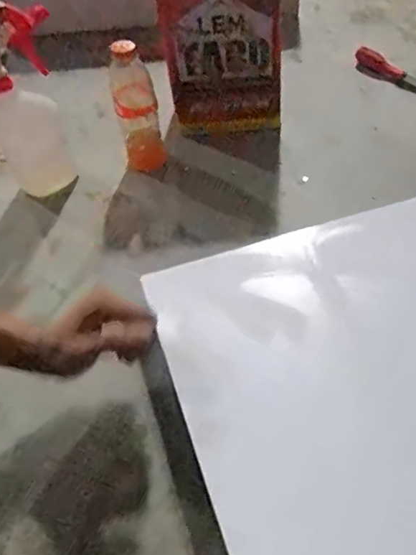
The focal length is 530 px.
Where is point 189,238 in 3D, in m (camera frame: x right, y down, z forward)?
(-0.021, -0.053, 0.727)

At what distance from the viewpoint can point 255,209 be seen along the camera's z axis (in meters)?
0.731

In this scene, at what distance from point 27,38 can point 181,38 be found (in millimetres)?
196

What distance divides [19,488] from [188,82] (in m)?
0.590

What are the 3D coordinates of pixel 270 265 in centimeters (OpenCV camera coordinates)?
(7.4, -1.4, 60.5)

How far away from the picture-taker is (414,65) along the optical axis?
1.035 metres

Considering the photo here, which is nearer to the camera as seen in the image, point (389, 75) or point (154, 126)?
point (154, 126)

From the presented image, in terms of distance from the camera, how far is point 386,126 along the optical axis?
35.72 inches

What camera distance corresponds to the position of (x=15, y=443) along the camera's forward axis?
0.553 meters

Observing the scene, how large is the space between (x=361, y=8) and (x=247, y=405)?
92.0 centimetres

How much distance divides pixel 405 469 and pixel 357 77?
725 millimetres

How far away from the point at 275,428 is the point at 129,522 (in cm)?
24.7

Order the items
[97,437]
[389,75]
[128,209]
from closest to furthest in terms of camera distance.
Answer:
[97,437] → [128,209] → [389,75]

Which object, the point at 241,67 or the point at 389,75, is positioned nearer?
the point at 241,67

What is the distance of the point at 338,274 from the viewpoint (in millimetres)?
580

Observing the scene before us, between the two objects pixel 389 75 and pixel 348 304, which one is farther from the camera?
pixel 389 75

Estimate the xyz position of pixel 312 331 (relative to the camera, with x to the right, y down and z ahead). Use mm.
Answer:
(125, 63, 618)

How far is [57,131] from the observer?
2.685 feet

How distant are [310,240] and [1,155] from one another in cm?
47.2

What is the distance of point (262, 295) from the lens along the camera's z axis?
62.1 cm

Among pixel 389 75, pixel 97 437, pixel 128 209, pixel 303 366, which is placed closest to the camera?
pixel 97 437

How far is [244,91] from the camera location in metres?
0.819

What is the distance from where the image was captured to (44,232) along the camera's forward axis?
770 mm
